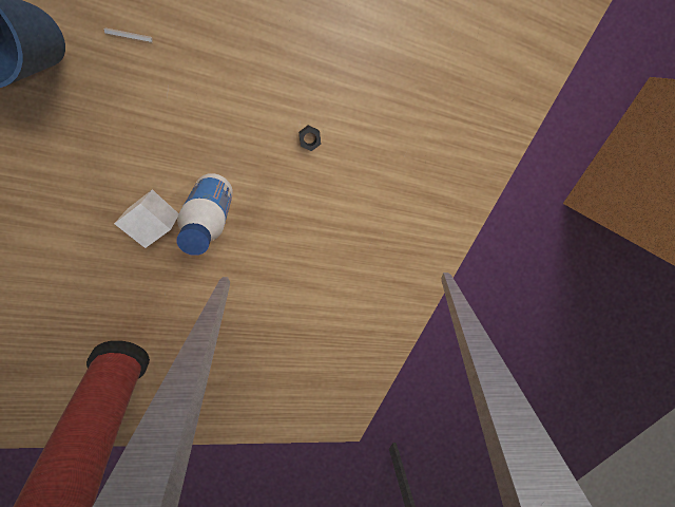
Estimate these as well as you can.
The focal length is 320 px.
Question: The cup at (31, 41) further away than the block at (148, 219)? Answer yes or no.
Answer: No.

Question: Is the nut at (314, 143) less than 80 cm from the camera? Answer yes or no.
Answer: Yes.

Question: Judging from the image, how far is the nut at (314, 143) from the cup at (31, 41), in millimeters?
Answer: The nut at (314, 143) and the cup at (31, 41) sit about 268 mm from each other.

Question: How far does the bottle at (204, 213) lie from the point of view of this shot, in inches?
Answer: Along the camera's viewing axis, the bottle at (204, 213) is 13.1 in out.

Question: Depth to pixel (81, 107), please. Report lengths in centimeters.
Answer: Measured from the camera, pixel (81, 107) is 35.4 cm away.

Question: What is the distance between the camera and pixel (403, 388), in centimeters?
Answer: Pixel (403, 388) appears at a camera distance of 223.8 cm.

